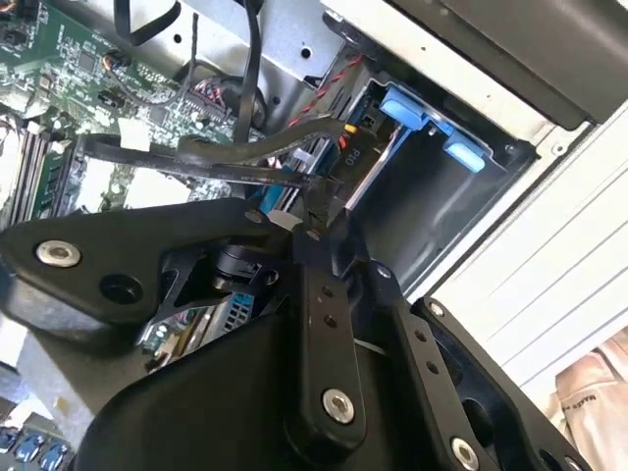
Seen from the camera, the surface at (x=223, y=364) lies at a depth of 71 millimeters.
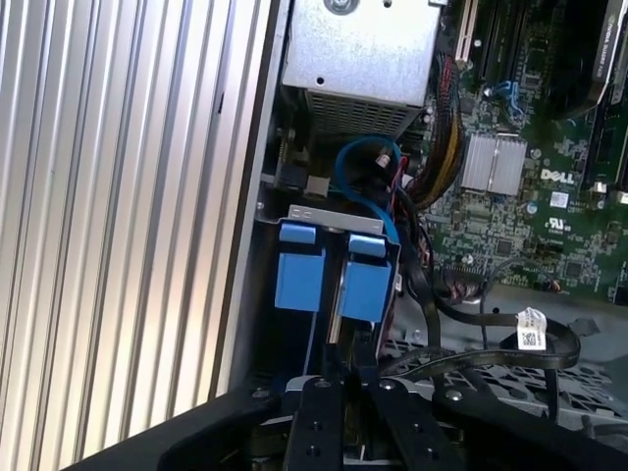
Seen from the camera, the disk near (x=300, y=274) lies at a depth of 181 millimeters.
